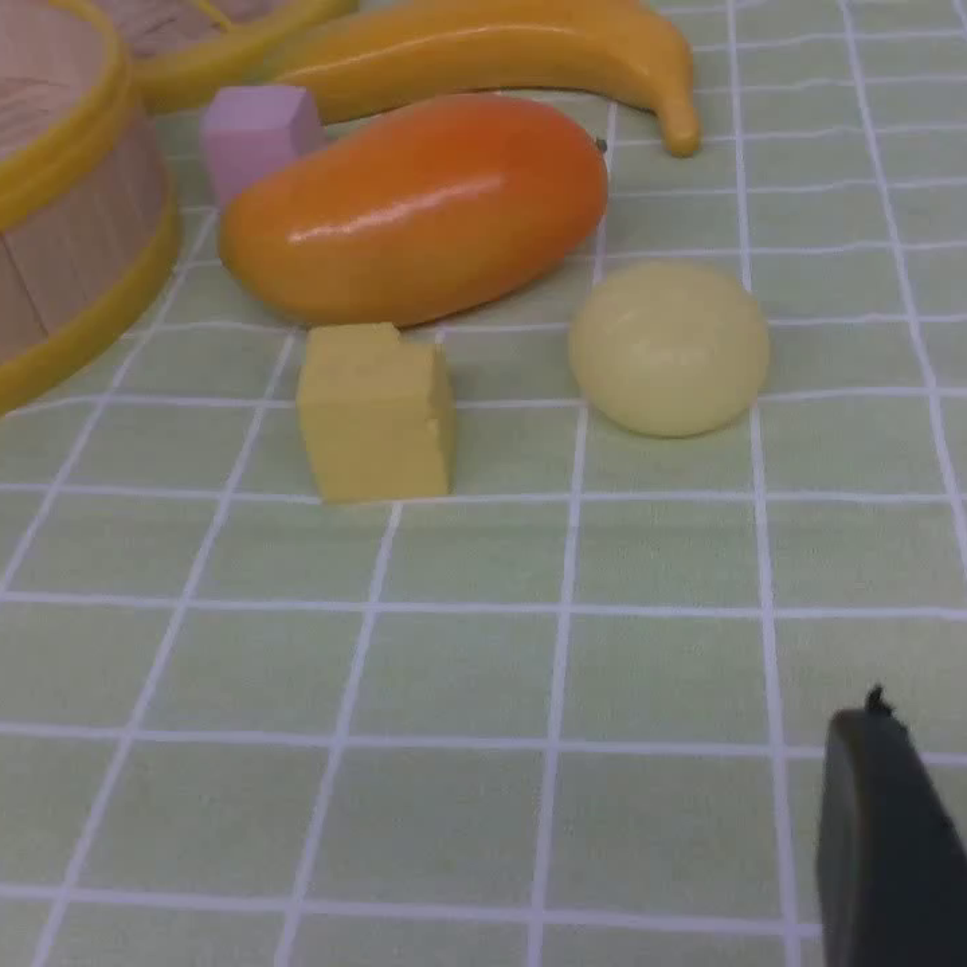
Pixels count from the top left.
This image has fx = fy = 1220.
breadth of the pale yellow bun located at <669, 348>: 54 millimetres
